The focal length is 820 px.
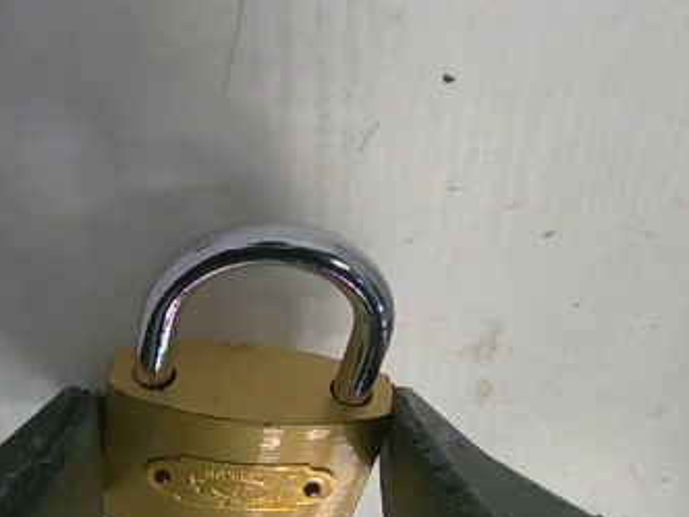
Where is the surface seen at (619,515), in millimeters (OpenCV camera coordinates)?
(76, 72, 232)

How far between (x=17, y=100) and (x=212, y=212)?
0.04 m

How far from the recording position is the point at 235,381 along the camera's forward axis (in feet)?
0.44

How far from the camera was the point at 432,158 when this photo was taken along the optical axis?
148mm

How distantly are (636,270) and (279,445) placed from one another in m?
0.09

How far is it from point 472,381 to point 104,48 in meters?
0.11

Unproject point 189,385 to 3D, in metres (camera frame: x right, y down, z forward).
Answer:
(-0.025, 0.021, 0.131)

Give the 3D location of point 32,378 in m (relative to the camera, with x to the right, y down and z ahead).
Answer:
(-0.057, 0.022, 0.143)

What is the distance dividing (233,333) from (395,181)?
4.1 centimetres

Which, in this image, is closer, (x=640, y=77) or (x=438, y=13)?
(x=438, y=13)

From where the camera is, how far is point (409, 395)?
0.449ft

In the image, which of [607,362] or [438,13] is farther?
[607,362]

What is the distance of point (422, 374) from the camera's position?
0.18 meters

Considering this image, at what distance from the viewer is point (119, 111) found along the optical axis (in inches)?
4.86

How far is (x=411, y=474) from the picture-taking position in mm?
116

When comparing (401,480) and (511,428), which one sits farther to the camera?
(511,428)

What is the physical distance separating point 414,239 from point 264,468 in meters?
0.05

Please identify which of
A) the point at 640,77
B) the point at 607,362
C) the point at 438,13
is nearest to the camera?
the point at 438,13

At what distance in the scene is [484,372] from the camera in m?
0.18

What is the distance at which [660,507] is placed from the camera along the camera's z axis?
23.6cm

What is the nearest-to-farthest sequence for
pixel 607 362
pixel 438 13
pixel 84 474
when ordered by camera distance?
pixel 84 474
pixel 438 13
pixel 607 362

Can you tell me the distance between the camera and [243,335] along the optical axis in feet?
0.51

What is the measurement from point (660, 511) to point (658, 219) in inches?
4.11
